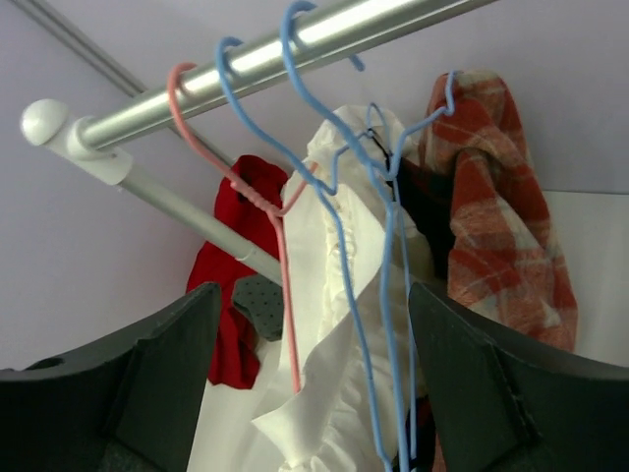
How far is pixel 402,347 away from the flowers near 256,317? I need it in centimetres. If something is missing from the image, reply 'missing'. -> missing
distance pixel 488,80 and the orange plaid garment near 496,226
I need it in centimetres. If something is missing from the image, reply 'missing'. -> I'd say 14.5 cm.
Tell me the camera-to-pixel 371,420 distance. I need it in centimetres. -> Close to 23.5 cm.
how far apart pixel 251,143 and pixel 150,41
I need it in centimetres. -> Roughly 28.4 cm.
